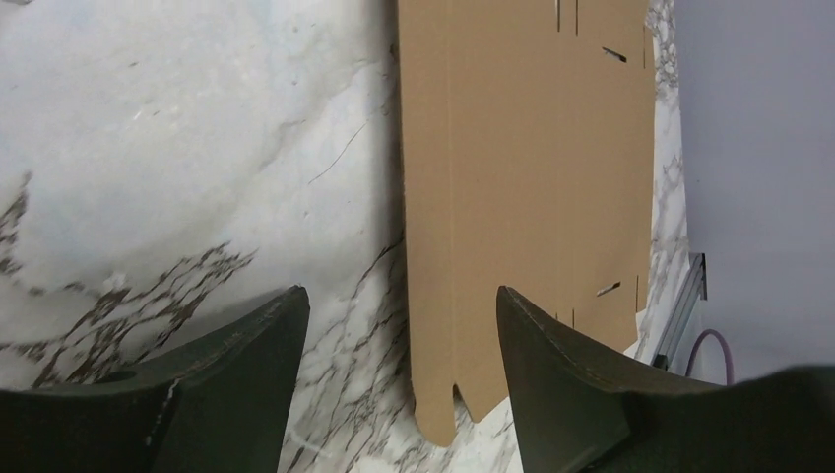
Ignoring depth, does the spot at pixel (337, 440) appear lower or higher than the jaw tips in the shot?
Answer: Lower
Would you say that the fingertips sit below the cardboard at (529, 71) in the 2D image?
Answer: Yes
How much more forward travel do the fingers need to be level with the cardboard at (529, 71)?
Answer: 15.9 centimeters
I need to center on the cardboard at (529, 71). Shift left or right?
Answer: Right
